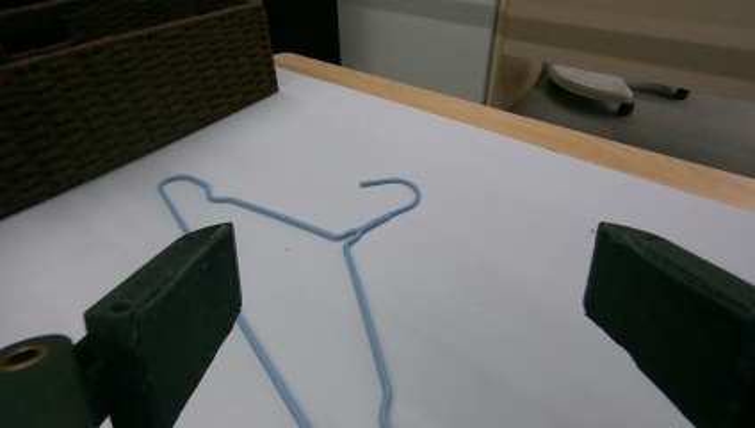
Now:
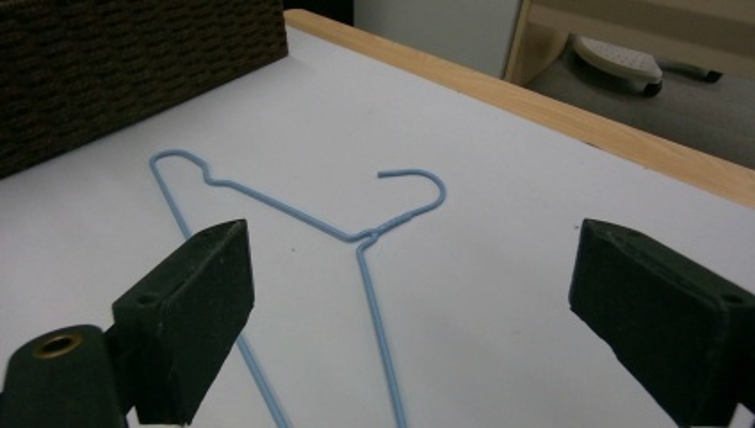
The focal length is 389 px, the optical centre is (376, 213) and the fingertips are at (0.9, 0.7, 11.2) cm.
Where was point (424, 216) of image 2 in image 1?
[403, 216]
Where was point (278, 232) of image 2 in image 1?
[273, 236]
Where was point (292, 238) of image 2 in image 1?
[286, 240]
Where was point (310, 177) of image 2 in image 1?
[300, 190]
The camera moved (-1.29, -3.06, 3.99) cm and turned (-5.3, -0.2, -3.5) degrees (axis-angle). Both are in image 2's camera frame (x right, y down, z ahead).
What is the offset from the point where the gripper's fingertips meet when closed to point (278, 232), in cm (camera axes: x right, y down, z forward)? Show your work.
Match in image 1: (273, 236)
Lens distortion: small
Corrected for the turn = (273, 236) rotated by (5.3, 0.2, 3.5) degrees = (274, 194)
Disparity in y = 194 - 232 = -38 px
Pixels from centre = 194 - 213 = -19 px
Depth = (focal length · move down - pixels from centre · move ahead) / disparity = (389 · (-3.06) - (-19) · 3.99) / (-38) = (-1190.34 - (-75.81)) / (-38) = -1114.53 / (-38) = 29.3 cm
Right of the camera = (x - centre x) · depth / focal length = (278 - 376) · 29.3 / 389 = -7.4 cm
Down from the camera = (y - centre y) · depth / focal length = (232 - 213) · 29.3 / 389 = 1.4 cm
From the fingertips = (right, down, depth) - fingertips = (-7.4, 1.4, 29.3) - (0.9, 0.7, 11.2) = (-8.3, 0.7, 18.1) cm
Is that point where the fingertips would close? no
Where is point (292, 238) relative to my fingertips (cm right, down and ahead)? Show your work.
Match in image 1: (286, 240)
Lens distortion: small
Corrected for the turn = (286, 240) rotated by (5.3, 0.2, 3.5) degrees = (287, 198)
Disparity in y = 198 - 238 = -40 px
Pixels from centre = 198 - 213 = -15 px
Depth = (focal length · move down - pixels from centre · move ahead) / disparity = (389 · (-3.06) - (-15) · 3.99) / (-40) = (-1190.34 - (-59.85)) / (-40) = -1130.49 / (-40) = 28.3 cm
Right of the camera = (x - centre x) · depth / focal length = (292 - 376) · 28.3 / 389 = -6.1 cm
Down from the camera = (y - centre y) · depth / focal length = (238 - 213) · 28.3 / 389 = 1.8 cm
From the fingertips = (right, down, depth) - fingertips = (-6.1, 1.8, 28.3) - (0.9, 0.7, 11.2) = (-7.0, 1.1, 17.1) cm
Is that point where the fingertips would close? no
